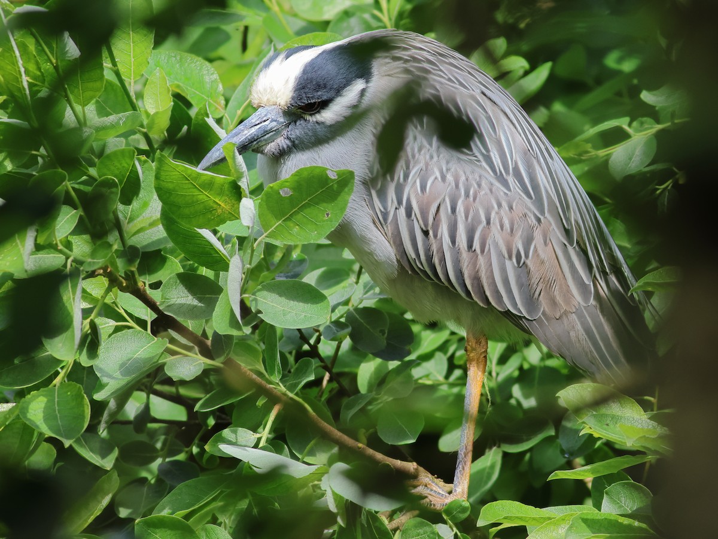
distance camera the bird 91.0 centimetres
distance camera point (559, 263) 91.8 centimetres
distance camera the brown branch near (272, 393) 71.0 centimetres
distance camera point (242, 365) 72.9 centimetres
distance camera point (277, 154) 98.2 centimetres
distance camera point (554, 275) 91.7 centimetres
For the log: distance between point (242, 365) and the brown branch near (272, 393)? 3.5 centimetres
